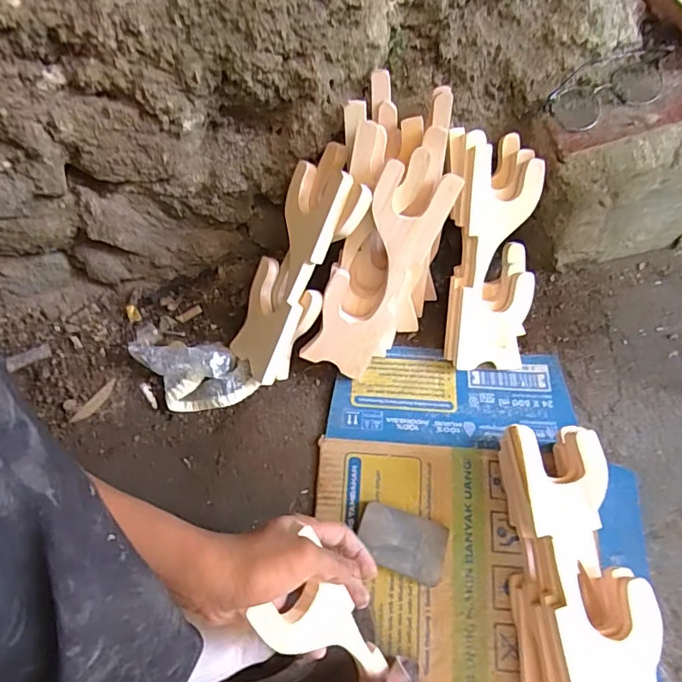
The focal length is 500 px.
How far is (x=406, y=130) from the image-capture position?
18.10 inches

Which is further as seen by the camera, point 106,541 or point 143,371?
point 143,371

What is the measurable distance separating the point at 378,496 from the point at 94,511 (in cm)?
32.5

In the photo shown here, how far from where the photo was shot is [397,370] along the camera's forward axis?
1.791 ft

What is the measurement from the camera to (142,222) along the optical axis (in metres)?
0.535

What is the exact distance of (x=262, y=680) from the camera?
416 millimetres

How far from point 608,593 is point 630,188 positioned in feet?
1.209

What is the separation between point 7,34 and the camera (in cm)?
37.4

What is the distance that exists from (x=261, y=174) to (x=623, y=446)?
459mm

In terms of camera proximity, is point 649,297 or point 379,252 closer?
point 379,252

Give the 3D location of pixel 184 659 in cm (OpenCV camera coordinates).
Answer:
(-9.7, 19.6, 30.9)

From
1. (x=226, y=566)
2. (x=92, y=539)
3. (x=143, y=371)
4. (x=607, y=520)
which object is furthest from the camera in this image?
(x=143, y=371)

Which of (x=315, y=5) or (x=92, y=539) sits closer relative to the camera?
(x=92, y=539)

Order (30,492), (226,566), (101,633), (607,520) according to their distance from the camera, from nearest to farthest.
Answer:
1. (30,492)
2. (101,633)
3. (226,566)
4. (607,520)

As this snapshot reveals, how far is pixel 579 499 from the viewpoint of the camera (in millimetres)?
412

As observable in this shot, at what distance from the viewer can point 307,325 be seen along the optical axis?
51.1cm

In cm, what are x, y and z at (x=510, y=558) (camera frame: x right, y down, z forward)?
(15.9, 20.5, 47.1)

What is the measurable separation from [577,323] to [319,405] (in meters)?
0.306

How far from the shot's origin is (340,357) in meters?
0.519

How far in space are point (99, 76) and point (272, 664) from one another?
0.506m

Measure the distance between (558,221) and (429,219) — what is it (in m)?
0.159

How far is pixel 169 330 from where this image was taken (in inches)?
22.50

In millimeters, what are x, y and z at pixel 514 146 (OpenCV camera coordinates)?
(174, -194, 501)
